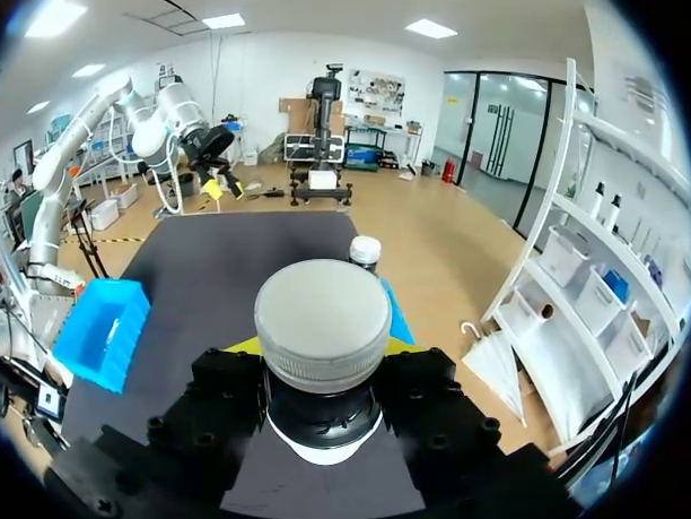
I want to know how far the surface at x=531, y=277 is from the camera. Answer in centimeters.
121.0
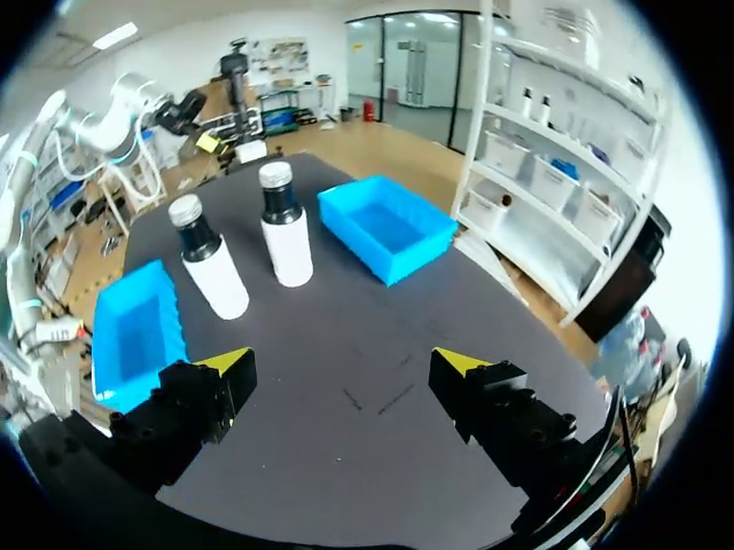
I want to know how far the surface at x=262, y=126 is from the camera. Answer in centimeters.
319.5
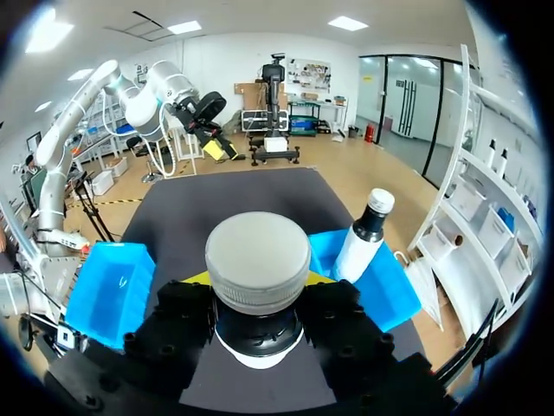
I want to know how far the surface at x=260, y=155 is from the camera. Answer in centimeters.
246.0
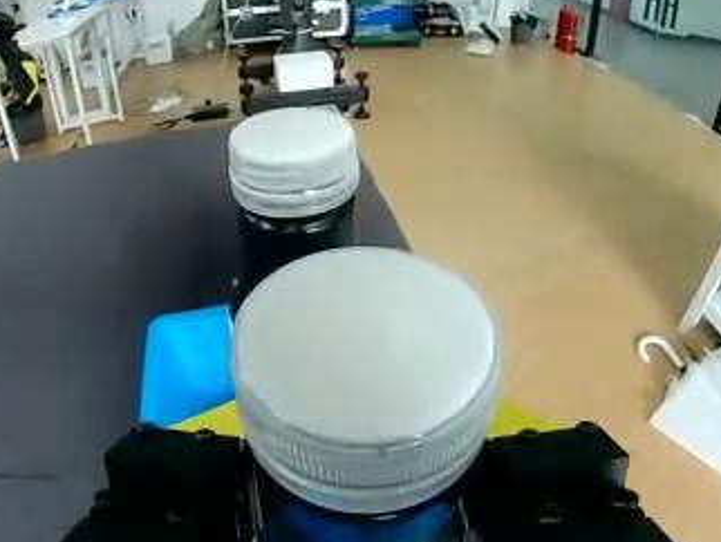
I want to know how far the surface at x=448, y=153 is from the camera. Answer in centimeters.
215.7
